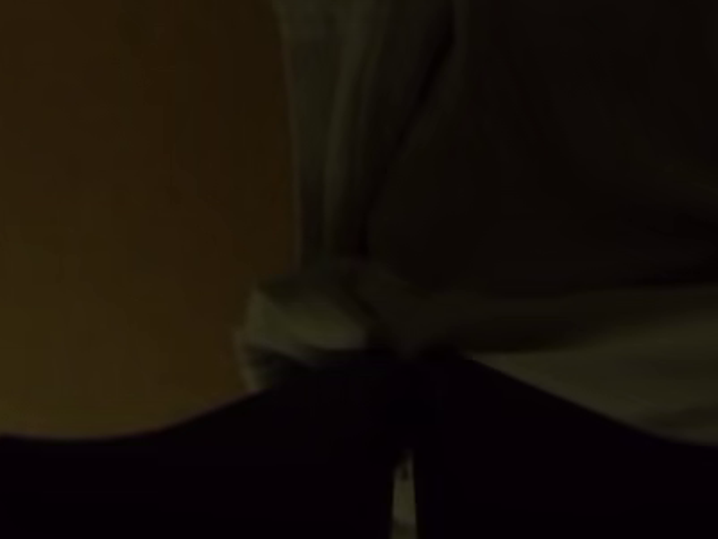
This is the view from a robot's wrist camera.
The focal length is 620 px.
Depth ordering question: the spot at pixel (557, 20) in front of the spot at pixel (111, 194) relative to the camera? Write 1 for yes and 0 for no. 1
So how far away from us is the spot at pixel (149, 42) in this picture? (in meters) 0.194 m.
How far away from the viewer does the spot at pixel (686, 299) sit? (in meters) 0.162 m.
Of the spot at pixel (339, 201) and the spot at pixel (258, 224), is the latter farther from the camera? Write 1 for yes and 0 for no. 1
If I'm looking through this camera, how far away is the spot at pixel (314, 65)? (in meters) 0.177 m.
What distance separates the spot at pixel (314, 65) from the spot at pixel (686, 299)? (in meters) 0.130 m.
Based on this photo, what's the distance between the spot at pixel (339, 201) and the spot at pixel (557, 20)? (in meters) 0.083 m.
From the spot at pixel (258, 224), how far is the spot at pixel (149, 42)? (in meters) 0.074 m.
